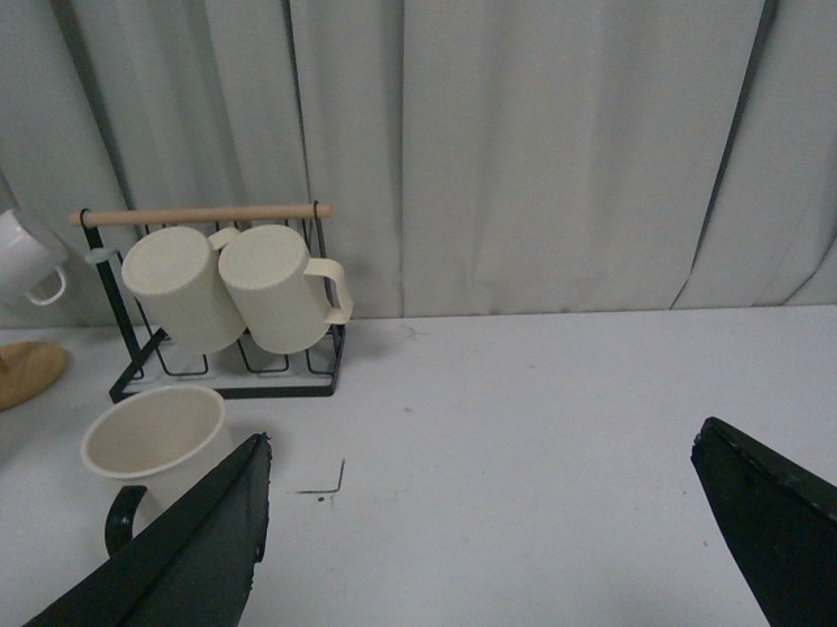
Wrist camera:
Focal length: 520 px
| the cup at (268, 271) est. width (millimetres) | 91 |
